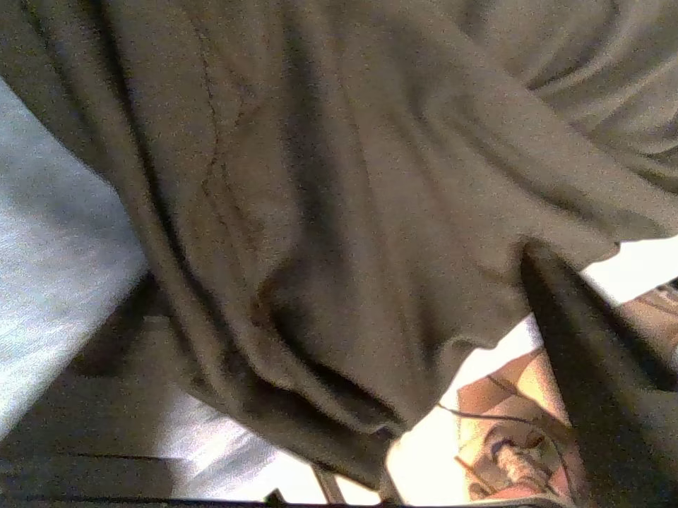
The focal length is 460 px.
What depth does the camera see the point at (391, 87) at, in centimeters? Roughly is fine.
It's roughly 9 centimeters from the lens.

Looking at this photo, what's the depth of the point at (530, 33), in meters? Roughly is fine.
I'd say 0.15 meters.

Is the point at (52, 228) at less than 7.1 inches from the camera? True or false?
True.

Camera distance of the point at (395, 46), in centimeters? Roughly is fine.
It's roughly 9 centimeters from the lens.

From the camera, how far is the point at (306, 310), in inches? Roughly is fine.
The camera is 4 inches from the point at (306, 310).

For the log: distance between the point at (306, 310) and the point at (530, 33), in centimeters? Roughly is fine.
Estimated: 12 centimeters.

